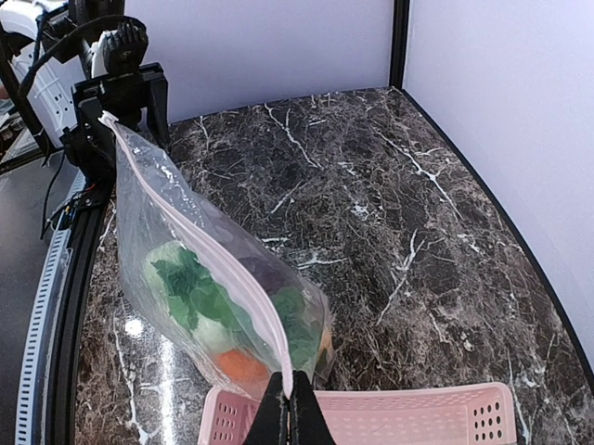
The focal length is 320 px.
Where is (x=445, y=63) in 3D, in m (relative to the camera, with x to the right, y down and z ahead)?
(0.335, -0.339, 0.560)

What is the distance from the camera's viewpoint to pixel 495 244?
0.427 meters

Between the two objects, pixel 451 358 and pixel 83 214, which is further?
pixel 83 214

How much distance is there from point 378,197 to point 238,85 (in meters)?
0.465

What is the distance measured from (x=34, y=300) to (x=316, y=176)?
0.559 metres

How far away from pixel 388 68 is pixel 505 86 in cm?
41.1

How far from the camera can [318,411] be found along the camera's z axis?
7.0cm

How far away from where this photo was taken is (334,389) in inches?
12.98

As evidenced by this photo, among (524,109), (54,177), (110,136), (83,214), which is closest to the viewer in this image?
(110,136)

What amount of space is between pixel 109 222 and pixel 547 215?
0.755 meters

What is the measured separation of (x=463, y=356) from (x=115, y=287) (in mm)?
504

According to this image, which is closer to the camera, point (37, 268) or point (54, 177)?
point (37, 268)

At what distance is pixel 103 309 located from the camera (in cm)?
41.7

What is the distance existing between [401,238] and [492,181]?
0.245 m

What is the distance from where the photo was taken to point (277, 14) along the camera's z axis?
0.620m

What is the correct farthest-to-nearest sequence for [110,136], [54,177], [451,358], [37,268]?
[54,177], [37,268], [451,358], [110,136]

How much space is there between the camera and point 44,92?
43.3cm

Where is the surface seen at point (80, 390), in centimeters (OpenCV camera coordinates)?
(-28.9, 23.3, 33.4)

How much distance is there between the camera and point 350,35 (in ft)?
2.247

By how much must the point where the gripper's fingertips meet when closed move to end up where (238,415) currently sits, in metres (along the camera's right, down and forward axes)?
(-0.053, 0.154, 0.202)

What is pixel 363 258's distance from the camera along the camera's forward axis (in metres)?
0.440

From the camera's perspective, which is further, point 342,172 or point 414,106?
point 414,106

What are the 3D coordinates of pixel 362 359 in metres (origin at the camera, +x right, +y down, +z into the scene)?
(0.089, 0.162, 0.349)

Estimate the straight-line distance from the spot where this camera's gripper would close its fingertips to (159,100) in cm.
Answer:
29.1

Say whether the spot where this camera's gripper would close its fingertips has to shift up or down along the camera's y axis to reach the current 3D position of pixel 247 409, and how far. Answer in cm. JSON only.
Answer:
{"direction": "down", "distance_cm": 15.6}

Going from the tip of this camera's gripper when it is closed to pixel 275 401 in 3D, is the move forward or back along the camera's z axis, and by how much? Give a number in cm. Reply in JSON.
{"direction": "back", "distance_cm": 2.0}

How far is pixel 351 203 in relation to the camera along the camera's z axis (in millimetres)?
507
